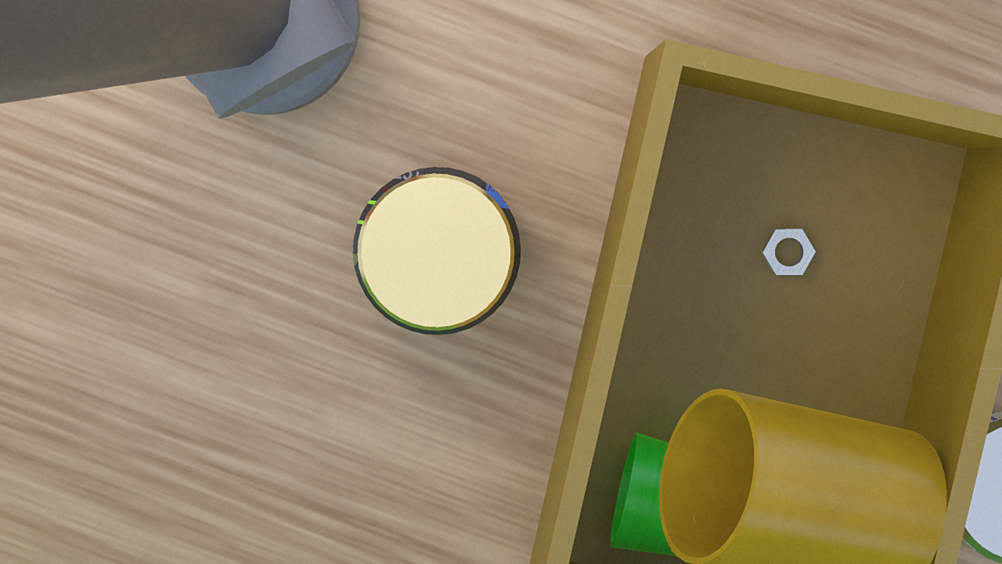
<question>What's the depth to the jar near (437, 251)? A rough figure will do. Tell me briefly.</question>
<answer>Close to 124cm.</answer>
<question>Find the depth of the nut near (803, 256). A rough figure will do. Tell me briefly.</question>
<answer>Looks like 135cm.</answer>
<question>What depth would a depth sensor at the camera report for pixel (286, 253)? A rough figure will do. Tell me briefly.</question>
<answer>Somewhere near 136cm.</answer>
<question>Give the depth of the mug near (797, 486) relative to the camera. A rough figure will do. Answer in a sentence.</question>
<answer>That's 116cm.</answer>
<question>Depth to pixel (386, 537), please. A rough figure will do. Answer in a sentence.</question>
<answer>It's 137cm away.</answer>
<question>Could you estimate how far pixel (102, 482) is from the camera? A rough figure will do. Answer in a sentence.</question>
<answer>It's about 137cm away.</answer>
<question>what depth is pixel (203, 81) at
A rough figure will do. Answer in a sentence.</question>
<answer>I'd say 123cm.</answer>
